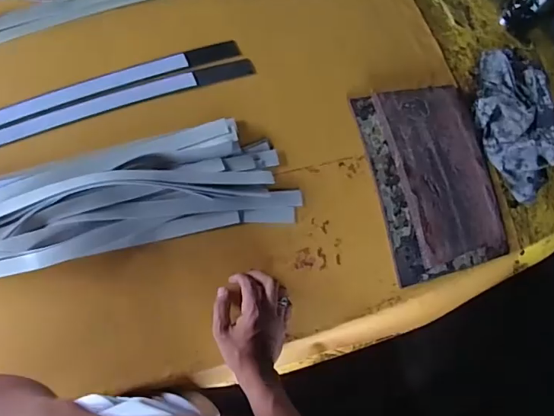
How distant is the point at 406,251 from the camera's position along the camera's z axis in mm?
701

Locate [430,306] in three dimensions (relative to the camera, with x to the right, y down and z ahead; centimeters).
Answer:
(25.4, 14.7, 71.7)

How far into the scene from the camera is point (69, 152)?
1.993 ft

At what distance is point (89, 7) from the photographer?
0.634 m

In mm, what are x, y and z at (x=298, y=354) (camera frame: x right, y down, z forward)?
(39, 212, 672)

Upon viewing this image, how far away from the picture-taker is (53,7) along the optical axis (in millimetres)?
614

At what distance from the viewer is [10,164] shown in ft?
1.876

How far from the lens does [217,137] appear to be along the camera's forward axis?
65.1 cm

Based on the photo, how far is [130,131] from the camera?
642 millimetres

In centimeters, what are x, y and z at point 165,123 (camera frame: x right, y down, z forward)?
(-15.8, -12.3, 65.5)

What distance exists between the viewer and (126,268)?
592 millimetres

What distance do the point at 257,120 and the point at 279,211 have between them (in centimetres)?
14.0

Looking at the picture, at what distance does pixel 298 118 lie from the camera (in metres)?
0.714

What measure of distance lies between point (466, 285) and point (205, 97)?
0.520 meters
